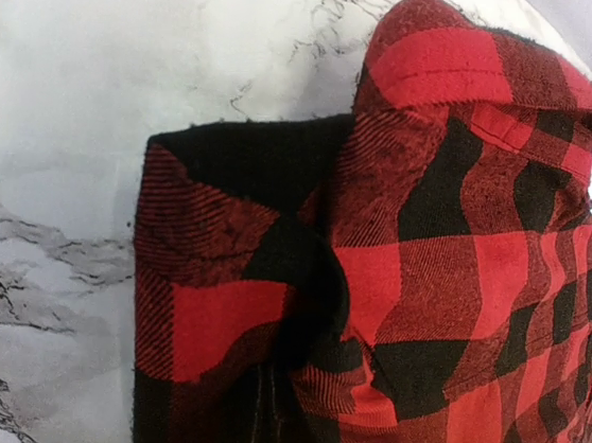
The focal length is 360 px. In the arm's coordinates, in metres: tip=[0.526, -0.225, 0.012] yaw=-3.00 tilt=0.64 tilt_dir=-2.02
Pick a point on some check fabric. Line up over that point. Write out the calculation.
Check fabric: pixel (370, 276)
Spot straight below the gripper: (260, 377)
Offset right in the image ≈ 0.034 m
Offset up in the image ≈ 0.030 m
Image right, in the arm's axes = (cos(yaw), sin(yaw)) = (cos(-3.00), sin(-3.00)) = (-0.990, -0.141)
Image up, in the arm's axes = (-sin(yaw), cos(yaw)) = (0.141, -0.990)
Move = offset right × image right + offset up × image up = 0.034 × (-0.990, -0.141) + 0.030 × (0.141, -0.990) = (-0.029, -0.034) m
Target = tip + move = (0.526, -0.225) + (-0.029, -0.034) = (0.497, -0.259) m
Length of the move = √((-0.029)² + (-0.034)²) = 0.045 m
Already lined up (within 0.02 m)? 0.045 ≥ 0.02, so no
